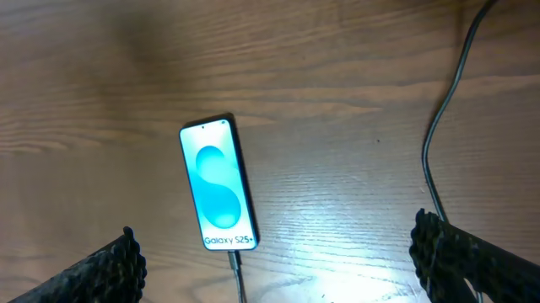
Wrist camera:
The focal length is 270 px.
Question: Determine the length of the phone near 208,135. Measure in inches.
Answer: 6 in.

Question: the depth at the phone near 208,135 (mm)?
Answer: 320 mm.

